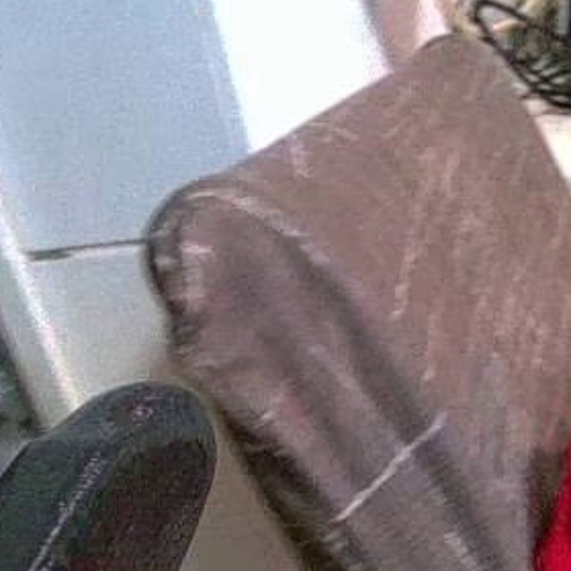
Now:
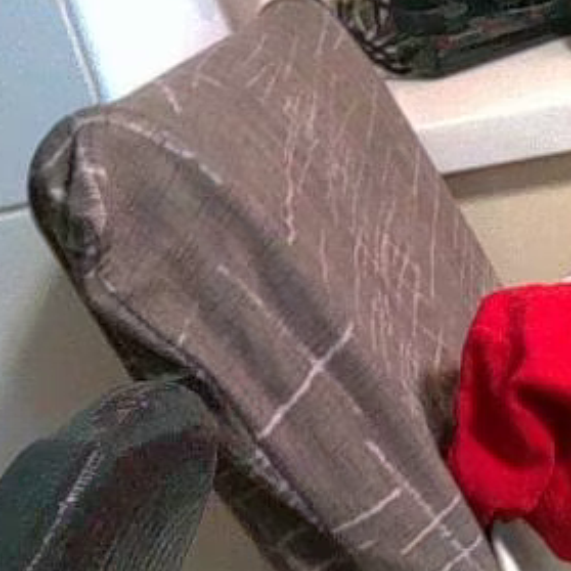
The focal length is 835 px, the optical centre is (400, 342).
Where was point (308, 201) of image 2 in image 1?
[429, 263]
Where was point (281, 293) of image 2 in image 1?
[373, 377]
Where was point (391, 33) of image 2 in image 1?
[564, 62]
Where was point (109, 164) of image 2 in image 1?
[212, 242]
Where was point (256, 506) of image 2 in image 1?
out of view
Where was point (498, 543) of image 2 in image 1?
out of view
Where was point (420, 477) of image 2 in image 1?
out of view
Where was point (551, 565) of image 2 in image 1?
out of view
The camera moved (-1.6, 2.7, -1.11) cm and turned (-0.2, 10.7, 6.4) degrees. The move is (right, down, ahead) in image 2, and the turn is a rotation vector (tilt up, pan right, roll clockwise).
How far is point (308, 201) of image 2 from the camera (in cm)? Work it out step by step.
Same point in image 1: (429, 263)
Lens distortion: small
Without the rotation = (429, 263) rotated by (0.2, -10.7, -6.4) degrees = (263, 265)
Parallax in y = 265 − 201 = 64 px
Pixels from centre = 265 − 342 = -77 px
Depth = (focal length × move down − pixels from centre × move ahead) / parallax = (835 × 2.7 − (-77) × (-1.11)) / 64 = (2254.5 − 85.47) / 64 = 2169.03 / 64 = 33.9 cm
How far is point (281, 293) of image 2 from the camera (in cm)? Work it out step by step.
Same point in image 1: (373, 377)
Lens distortion: small
Without the rotation = (373, 377) rotated by (0.2, -10.7, -6.4) degrees = (218, 387)
Parallax in y = 387 − 293 = 94 px
Pixels from centre = 387 − 342 = 45 px
Depth = (focal length × move down − pixels from centre × move ahead) / parallax = (835 × 2.7 − 45 × (-1.11)) / 94 = (2254.5 − (-49.95)) / 94 = 2304.45 / 94 = 24.5 cm
